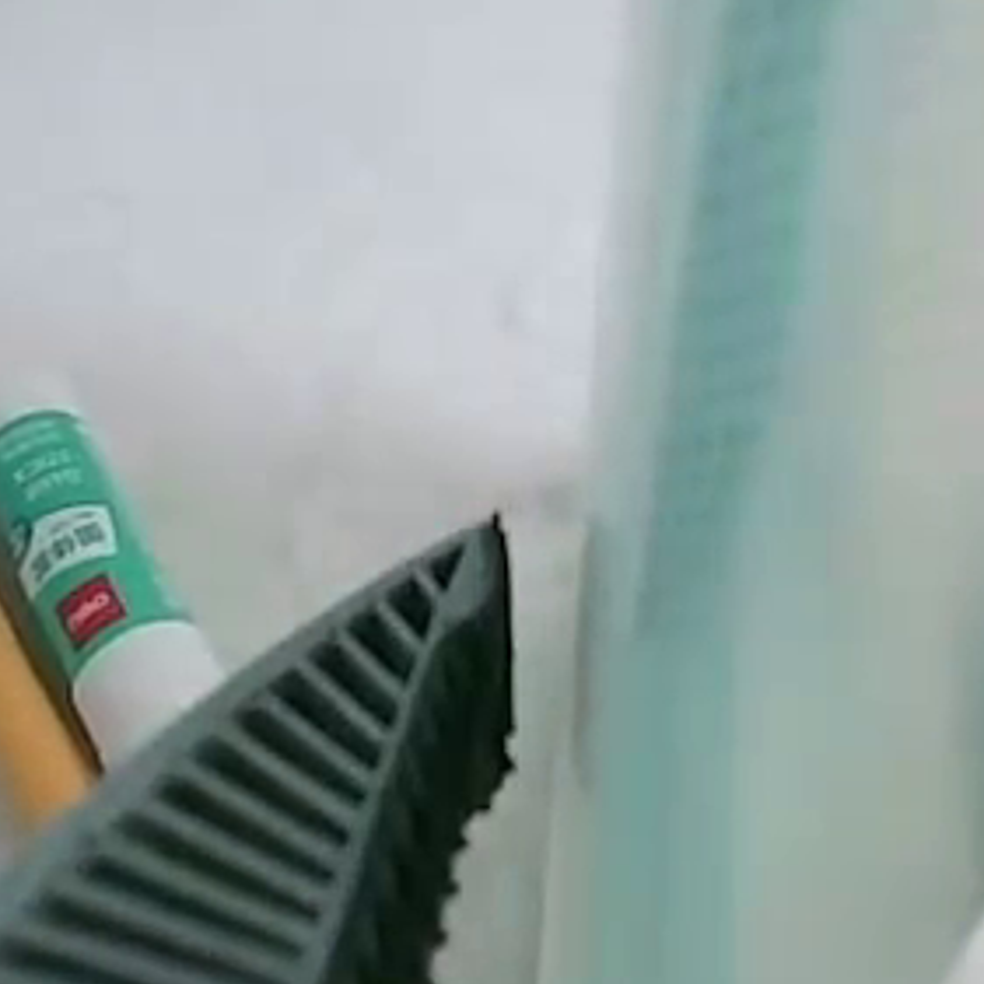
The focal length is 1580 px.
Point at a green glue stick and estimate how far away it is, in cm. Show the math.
Position in the image: (131, 653)
Endpoints: (23, 589), (138, 531)
Size in the image = √((138 − 23)² + (589 − 531)²) = 129 px
Actual size ≈ 1.9 cm
Distance = focal length × actual size / size in the image = 1580 × 1.9 / 129 = 23.3 cm
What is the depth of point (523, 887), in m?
0.225
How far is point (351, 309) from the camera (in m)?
0.301
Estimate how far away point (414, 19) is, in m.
0.361
